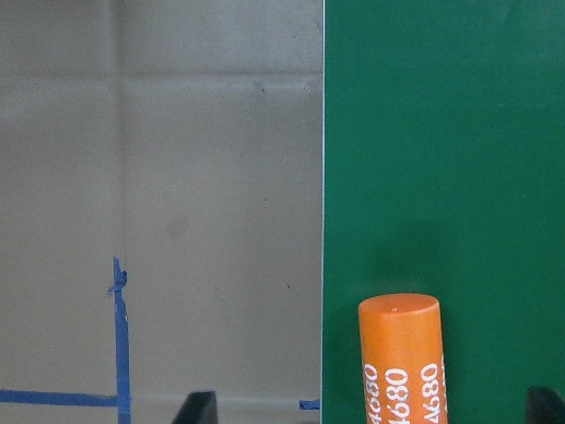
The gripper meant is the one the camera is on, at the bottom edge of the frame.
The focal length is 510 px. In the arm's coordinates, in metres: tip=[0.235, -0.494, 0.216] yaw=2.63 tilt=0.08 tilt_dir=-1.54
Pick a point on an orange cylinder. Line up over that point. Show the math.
Orange cylinder: pixel (400, 322)
Going straight down, the gripper lands at: (363, 320)
Gap right in the picture ≈ 0.020 m
Gap up in the picture ≈ 0.001 m
Picture right, in the arm's axes = (cos(yaw), sin(yaw)) = (cos(2.63), sin(2.63)) = (-0.872, 0.490)
Picture up, in the arm's axes = (-sin(yaw), cos(yaw)) = (-0.490, -0.872)
Move = gap right · picture right + gap up · picture up = 0.020 · (-0.872, 0.490) + 0.001 · (-0.490, -0.872) = (-0.018, 0.009) m
New position = tip + move = (0.235, -0.494) + (-0.018, 0.009) = (0.217, -0.485) m
Distance to move = √((-0.018)² + 0.009²) = 0.02012 m
Lined up before the move (within 0.02 m)? 0.02012 ≥ 0.02, so no
